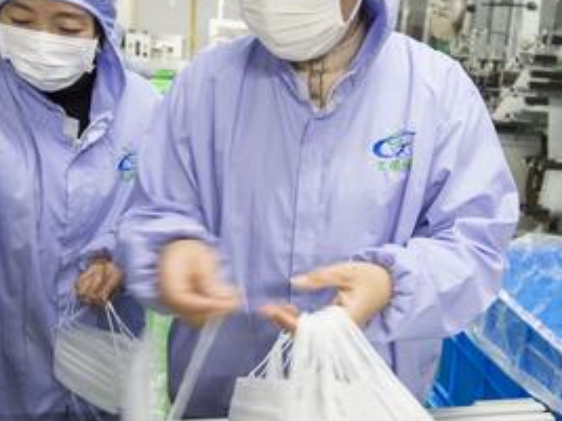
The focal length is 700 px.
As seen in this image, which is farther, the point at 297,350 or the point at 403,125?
the point at 403,125

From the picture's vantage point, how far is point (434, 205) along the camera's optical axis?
111cm

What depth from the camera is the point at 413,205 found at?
1105 millimetres

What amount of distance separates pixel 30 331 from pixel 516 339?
3.27ft

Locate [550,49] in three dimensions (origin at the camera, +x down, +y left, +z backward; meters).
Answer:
(-0.88, -1.48, -3.80)

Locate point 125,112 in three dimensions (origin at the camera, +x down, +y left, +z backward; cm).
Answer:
(-21, 33, -152)

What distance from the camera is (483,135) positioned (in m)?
1.13

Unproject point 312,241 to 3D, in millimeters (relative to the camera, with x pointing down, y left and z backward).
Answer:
(48, -51, -1091)

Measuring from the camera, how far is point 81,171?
1.39 m

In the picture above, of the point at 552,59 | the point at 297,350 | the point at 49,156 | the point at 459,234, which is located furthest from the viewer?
the point at 552,59

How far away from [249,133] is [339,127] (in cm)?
14

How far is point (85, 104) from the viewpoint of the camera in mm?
1529

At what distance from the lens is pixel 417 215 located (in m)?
1.12

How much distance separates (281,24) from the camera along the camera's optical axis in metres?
1.06

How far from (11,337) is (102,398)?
23cm

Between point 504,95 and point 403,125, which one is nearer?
point 403,125

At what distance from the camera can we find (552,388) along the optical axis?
132 centimetres

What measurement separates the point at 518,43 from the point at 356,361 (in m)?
3.80

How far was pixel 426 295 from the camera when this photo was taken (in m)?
0.93

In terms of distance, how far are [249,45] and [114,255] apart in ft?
1.42

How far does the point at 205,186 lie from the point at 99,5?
52cm

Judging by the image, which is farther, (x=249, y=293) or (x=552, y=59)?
(x=552, y=59)

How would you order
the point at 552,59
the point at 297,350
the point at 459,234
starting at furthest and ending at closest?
the point at 552,59 → the point at 459,234 → the point at 297,350
